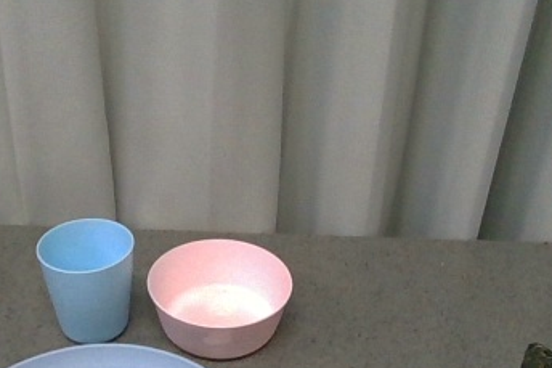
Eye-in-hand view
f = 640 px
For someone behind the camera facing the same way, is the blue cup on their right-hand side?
No

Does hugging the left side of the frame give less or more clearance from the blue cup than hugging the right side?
Less

